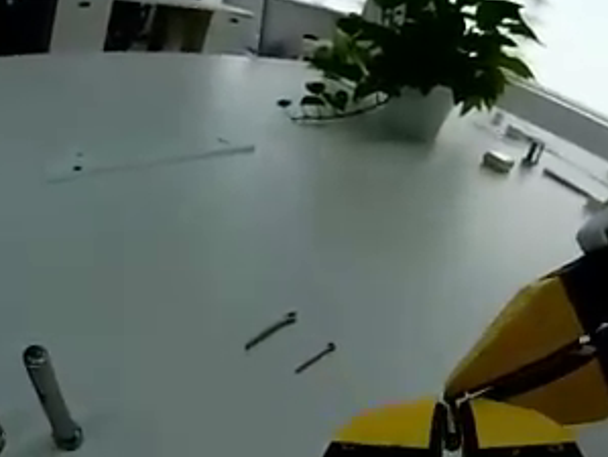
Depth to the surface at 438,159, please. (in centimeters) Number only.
79

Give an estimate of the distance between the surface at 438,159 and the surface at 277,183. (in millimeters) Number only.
400

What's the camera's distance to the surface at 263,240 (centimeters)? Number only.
40

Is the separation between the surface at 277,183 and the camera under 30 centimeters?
nope

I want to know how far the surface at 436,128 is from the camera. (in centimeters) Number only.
87

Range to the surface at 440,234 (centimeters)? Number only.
50

